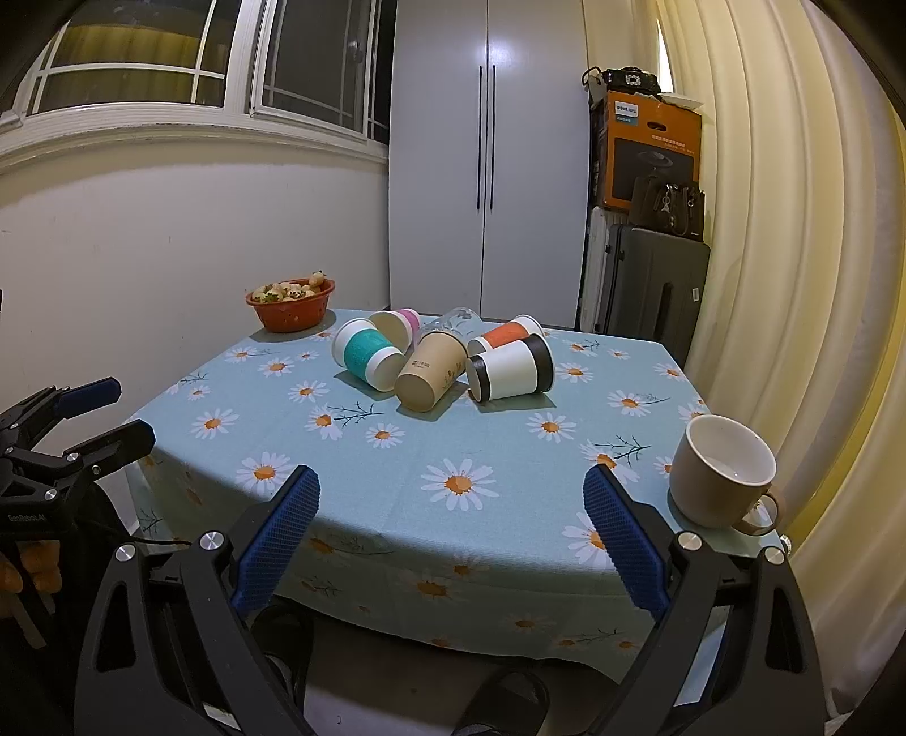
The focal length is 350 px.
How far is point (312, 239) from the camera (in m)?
1.155
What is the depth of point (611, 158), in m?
1.086
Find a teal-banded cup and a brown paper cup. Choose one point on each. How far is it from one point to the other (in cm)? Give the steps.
Teal-banded cup: pixel (360, 349), depth ≈ 42.2 cm
Brown paper cup: pixel (435, 364), depth ≈ 38.9 cm
Offset across the image ≈ 9.7 cm
Depth offset = 42.2 - 38.9 = 3.3 cm
Straight-line distance = sqrt(offset across the image^2 + depth offset^2) = sqrt(9.7^2 + 3.3^2) = 10.2 cm
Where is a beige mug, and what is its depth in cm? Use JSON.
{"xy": [702, 476], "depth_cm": 21.0}
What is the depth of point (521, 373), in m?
0.392
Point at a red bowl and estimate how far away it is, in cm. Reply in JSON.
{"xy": [294, 315], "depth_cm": 58.6}
